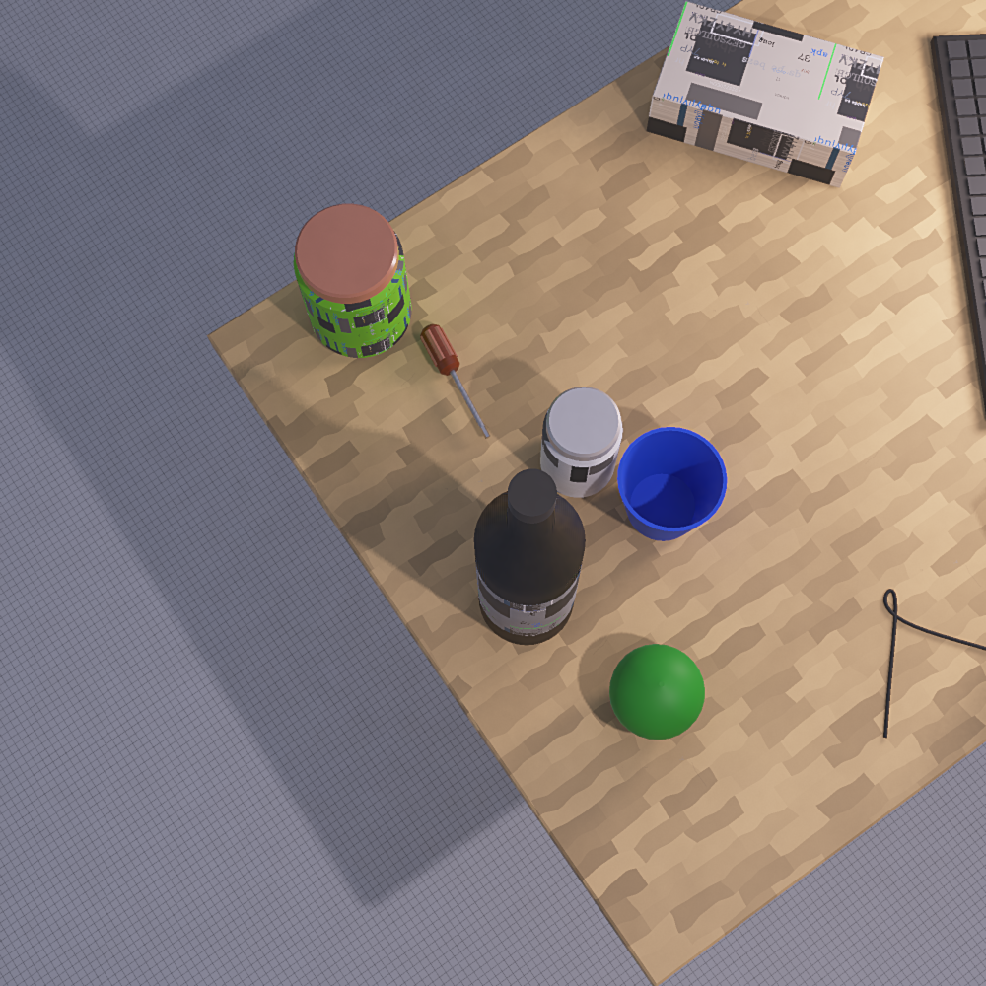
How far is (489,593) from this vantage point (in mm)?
1059

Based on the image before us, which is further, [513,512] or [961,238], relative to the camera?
[961,238]

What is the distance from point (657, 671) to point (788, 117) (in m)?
0.48

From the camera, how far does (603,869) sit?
113.7 cm

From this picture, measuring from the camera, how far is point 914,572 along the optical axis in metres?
1.20

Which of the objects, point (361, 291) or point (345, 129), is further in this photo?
point (345, 129)

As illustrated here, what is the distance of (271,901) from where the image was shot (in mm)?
1760

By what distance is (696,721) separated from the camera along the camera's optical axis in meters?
1.17

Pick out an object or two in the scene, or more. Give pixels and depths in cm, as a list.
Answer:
- bottle (528, 559): 97.7 cm
- cup (670, 482): 121.8 cm

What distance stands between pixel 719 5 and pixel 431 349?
1.09 metres

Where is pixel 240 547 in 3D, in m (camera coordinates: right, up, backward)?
(-0.318, -0.069, -1.882)

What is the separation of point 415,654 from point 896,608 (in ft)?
2.56

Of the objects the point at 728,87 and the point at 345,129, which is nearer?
the point at 728,87

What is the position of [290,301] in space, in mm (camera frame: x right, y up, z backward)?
(-172, 163, -1271)

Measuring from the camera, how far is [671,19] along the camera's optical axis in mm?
2090

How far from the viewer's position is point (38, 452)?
1.92 metres

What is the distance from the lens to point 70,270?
1991 mm

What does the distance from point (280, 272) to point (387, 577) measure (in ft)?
2.91
